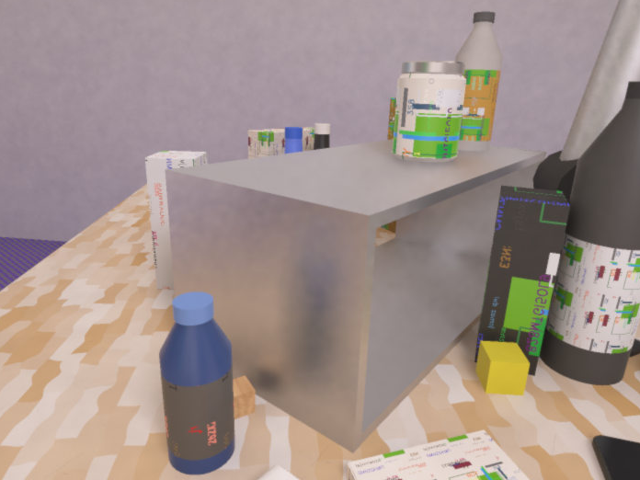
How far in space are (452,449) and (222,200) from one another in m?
0.293

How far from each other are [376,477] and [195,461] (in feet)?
0.465

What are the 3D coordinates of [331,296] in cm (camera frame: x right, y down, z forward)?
(0.9, 4.5, 36.0)

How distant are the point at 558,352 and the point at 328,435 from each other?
0.921 ft

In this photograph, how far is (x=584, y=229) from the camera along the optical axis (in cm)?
45.7

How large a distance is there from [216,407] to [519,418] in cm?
28.7

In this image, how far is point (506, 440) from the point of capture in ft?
1.331

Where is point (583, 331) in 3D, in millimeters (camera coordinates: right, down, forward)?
(278, 97, 476)

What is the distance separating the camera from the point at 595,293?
46.1 centimetres

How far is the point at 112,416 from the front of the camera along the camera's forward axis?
421mm

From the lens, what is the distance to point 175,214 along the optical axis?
0.470 m

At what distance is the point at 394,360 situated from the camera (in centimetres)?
50.0

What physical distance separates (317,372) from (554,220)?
0.903 feet

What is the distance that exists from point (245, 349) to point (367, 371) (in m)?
0.132

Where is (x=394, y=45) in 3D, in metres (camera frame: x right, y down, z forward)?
(0.453, -1.179, 2.708)

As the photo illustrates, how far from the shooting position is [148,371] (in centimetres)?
48.7

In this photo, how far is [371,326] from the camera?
1.862ft

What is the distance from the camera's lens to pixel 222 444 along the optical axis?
36.4cm
